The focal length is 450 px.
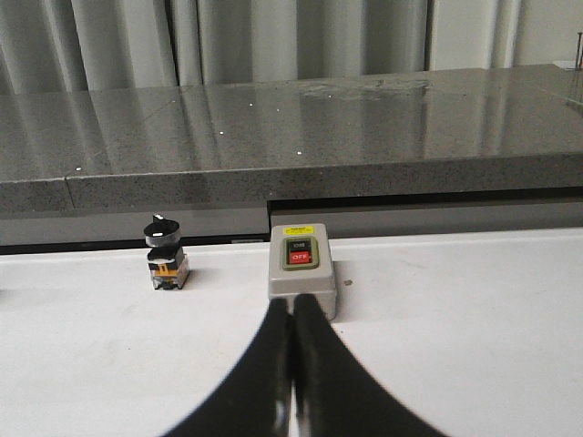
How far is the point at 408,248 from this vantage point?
508 mm

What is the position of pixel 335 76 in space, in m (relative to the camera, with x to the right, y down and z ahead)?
(0.117, -0.327, 1.121)

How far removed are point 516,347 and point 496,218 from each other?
0.206m

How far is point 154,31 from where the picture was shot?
1.013 m

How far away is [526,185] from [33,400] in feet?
1.663

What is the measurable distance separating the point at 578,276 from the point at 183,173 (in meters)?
0.418

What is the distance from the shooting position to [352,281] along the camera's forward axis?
456mm

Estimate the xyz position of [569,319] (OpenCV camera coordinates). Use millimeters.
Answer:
(241, 95, 387)

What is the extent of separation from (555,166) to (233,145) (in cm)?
37.6

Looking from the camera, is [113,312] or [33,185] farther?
[33,185]

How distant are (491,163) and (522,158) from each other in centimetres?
3.2

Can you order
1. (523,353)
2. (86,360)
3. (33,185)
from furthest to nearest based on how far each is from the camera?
(33,185) → (86,360) → (523,353)

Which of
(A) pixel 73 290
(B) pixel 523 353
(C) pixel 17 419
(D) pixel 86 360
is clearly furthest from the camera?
(A) pixel 73 290

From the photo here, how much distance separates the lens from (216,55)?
1.053 meters

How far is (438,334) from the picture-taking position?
0.378m

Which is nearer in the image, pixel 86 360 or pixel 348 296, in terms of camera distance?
pixel 86 360

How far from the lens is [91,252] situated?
54.5 cm

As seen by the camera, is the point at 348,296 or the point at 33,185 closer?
the point at 348,296

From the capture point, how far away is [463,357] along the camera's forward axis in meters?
0.353

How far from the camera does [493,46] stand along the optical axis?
1.020 metres

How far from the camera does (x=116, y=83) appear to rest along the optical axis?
110.2 cm

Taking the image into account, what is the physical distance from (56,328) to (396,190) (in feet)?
1.209

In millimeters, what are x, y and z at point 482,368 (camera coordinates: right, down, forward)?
(146, 121, 342)
